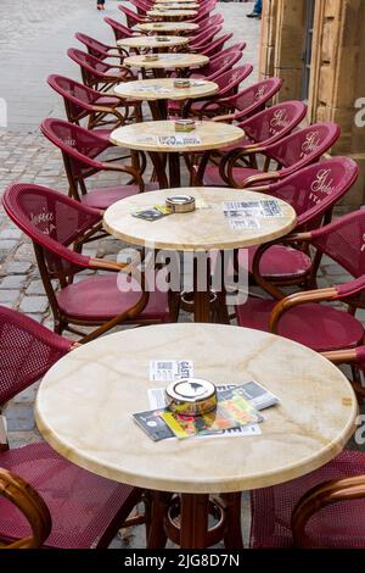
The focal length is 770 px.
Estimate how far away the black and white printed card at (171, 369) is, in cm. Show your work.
Endpoints: (149, 371), (193, 371)
True size ≈ 11.6 cm
Size in the image = 193 − 149 = 44 px
Depth = focal length × true size ÷ size in the image = 770 × 11.6 ÷ 44 = 203.0 cm
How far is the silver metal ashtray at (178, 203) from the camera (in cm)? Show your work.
Endpoints: (165, 204), (195, 204)
True size ≈ 12.3 cm
Size in the image = 195 − 165 = 30 px
Depth = focal length × true size ÷ size in the image = 770 × 12.3 ÷ 30 = 315.7 cm
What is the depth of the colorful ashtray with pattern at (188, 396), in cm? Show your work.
Endpoints: (165, 396), (217, 396)
True size ≈ 12.3 cm
Size in the image = 217 − 165 = 52 px
Depth = focal length × true size ÷ size in the image = 770 × 12.3 ÷ 52 = 182.1 cm
